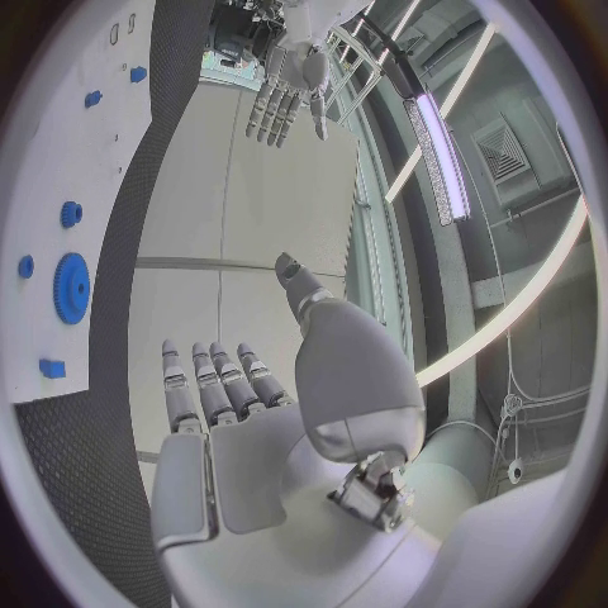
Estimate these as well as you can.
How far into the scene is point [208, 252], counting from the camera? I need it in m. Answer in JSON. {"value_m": 0.670}
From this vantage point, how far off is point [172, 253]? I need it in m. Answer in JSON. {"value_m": 0.610}
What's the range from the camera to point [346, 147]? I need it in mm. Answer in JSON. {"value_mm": 912}
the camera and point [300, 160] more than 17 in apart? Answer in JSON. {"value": true}
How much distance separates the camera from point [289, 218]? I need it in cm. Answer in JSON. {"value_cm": 79.5}
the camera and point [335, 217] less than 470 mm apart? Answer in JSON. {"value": false}
